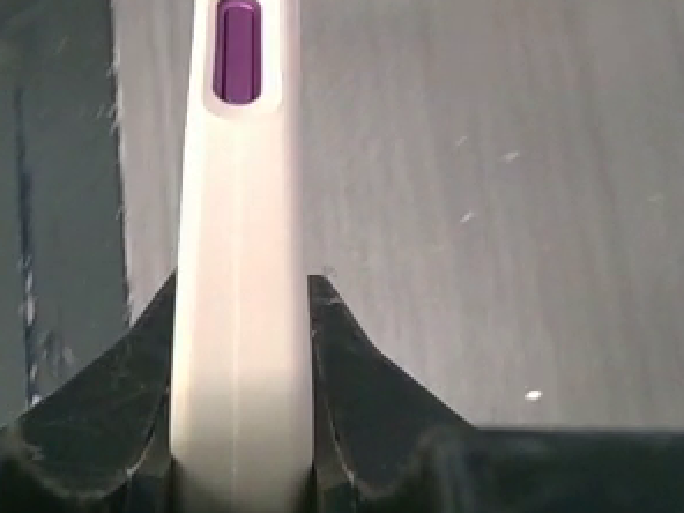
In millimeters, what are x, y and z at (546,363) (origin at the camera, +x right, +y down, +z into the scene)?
(85, 44, 392)

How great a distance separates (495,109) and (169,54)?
17.1 cm

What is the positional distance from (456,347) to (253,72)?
0.317m

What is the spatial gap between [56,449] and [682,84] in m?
0.361

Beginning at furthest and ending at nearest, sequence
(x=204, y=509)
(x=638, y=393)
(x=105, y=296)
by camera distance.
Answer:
(x=105, y=296) > (x=638, y=393) > (x=204, y=509)

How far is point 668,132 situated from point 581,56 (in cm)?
4.9

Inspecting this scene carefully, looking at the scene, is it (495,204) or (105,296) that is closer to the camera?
(495,204)

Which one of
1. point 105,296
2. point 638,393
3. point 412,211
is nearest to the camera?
point 638,393

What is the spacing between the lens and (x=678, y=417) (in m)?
0.376

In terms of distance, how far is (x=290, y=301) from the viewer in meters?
0.083

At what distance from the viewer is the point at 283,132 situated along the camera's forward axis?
9.4 centimetres

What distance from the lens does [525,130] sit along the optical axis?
15.83 inches

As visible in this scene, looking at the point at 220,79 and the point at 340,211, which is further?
the point at 340,211

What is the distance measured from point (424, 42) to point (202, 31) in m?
0.331

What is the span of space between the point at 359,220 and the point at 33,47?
21.4 cm

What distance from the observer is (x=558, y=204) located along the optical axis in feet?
1.298

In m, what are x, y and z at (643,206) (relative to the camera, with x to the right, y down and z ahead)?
(0.124, -0.021, 0.385)

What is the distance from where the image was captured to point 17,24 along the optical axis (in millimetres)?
488

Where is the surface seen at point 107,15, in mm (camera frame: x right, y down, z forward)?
(-126, -130, 471)

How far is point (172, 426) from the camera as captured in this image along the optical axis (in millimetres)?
81

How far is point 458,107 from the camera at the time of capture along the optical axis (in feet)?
1.350

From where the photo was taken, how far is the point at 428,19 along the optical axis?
0.419 m
